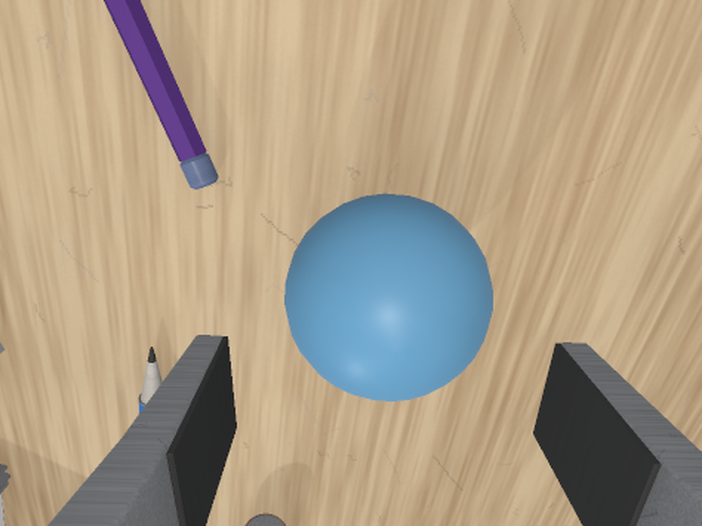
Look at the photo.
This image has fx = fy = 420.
How far does the ball located at (388, 297) lie from the point of view of this shot (centimeters)? A rough figure will do. -> 9 centimeters
Okay, the spot at pixel (698, 129) versus the spot at pixel (471, 348): which one's closer to the camera? -> the spot at pixel (471, 348)
How far is the pencil located at (157, 79) from me, looking through this camera (centimeters)? A rough figure will do. -> 11 centimeters
Please report the distance between the lens and the spot at pixel (378, 205). (Unit: centimeters) A rough figure will do. -> 10 centimeters
What's the depth of the spot at pixel (171, 363) in this frame (centimeters)? A rough figure will do. -> 16 centimeters
Which of these two is further from the camera: the spot at pixel (351, 310), the spot at pixel (459, 62)? -> the spot at pixel (459, 62)
